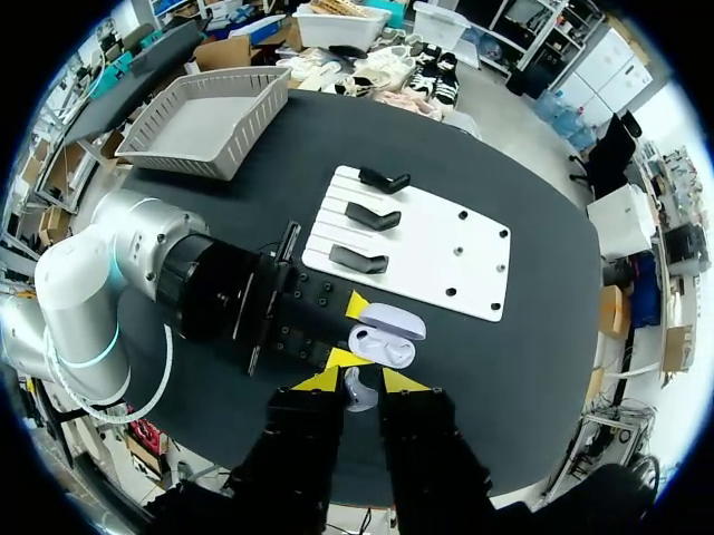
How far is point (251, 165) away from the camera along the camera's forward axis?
0.318 meters

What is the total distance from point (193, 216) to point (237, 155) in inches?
7.04

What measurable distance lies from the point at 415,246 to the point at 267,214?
213 mm

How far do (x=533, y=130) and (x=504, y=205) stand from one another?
7.545 feet

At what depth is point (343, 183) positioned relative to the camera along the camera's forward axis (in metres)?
0.315

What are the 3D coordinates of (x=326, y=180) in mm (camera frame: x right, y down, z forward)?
(-53, -148, 324)

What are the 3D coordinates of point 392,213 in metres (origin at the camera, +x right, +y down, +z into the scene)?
(0.037, -0.082, 0.282)

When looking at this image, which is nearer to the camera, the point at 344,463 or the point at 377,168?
the point at 344,463

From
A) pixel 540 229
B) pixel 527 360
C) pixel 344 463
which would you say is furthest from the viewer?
pixel 540 229

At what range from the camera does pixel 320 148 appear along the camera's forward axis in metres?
0.334

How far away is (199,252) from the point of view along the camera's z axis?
111mm

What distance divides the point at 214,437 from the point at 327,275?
0.308m

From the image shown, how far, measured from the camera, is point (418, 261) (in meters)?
0.308

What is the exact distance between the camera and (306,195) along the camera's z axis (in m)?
0.317

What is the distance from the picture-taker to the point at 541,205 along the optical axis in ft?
1.212

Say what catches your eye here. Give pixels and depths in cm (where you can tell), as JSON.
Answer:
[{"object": "white board", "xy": [446, 239], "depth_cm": 31.8}, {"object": "small white earbud", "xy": [355, 390]}]

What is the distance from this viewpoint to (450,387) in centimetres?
29.3
